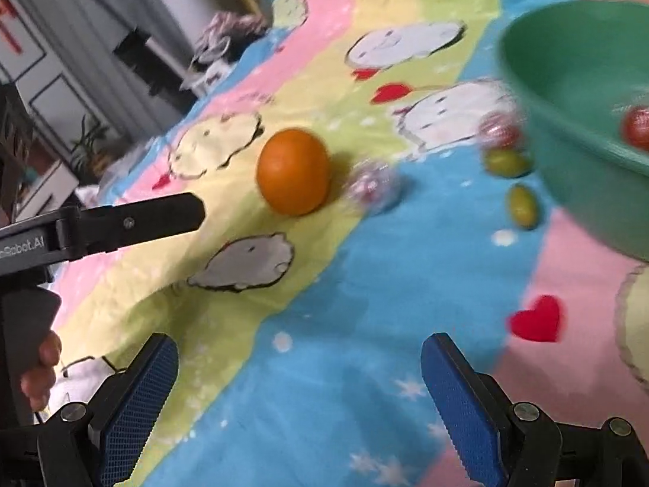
Depth reading at the green bowl, in centimetres? 19.1 centimeters or so.
Is the fruit at x=292, y=174's width bigger than 10 centimeters? no
Estimate depth: the fruit at x=292, y=174. Use centimetres. About 24.3 centimeters.
